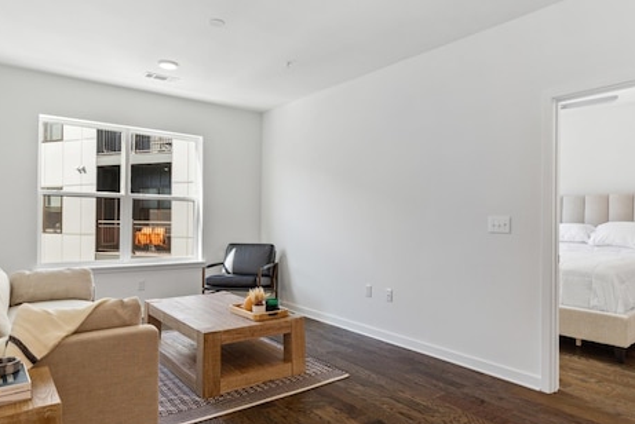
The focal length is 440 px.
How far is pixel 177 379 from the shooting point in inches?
119

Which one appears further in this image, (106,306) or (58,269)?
(58,269)

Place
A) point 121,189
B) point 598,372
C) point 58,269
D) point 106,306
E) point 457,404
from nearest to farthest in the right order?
point 106,306, point 457,404, point 598,372, point 58,269, point 121,189

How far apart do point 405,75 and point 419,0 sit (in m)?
1.04

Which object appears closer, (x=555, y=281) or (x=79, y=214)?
(x=555, y=281)

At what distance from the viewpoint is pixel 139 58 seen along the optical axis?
13.1ft

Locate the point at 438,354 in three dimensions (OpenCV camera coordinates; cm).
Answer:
(99, 117, 357)

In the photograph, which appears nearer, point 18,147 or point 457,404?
point 457,404

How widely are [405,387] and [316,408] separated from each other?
70 cm

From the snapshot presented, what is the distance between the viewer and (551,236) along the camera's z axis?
2890 mm

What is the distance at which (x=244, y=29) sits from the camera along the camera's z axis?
3.38 m

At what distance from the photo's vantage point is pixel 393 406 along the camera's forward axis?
265 centimetres

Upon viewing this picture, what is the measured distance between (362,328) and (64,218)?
331 centimetres

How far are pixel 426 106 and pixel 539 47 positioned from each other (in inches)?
38.1

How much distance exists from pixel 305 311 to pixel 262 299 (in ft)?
6.83

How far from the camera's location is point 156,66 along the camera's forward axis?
421 cm

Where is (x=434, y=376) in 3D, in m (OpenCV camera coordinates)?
(0.85, 1.20, 3.16)

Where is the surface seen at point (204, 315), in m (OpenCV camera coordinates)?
(-0.82, 0.76, 3.17)

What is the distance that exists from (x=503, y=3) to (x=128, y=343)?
9.90ft

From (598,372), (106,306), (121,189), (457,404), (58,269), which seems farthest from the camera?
(121,189)

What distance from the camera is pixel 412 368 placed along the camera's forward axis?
333 centimetres

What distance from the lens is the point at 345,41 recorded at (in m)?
3.58

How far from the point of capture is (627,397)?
2.80 m
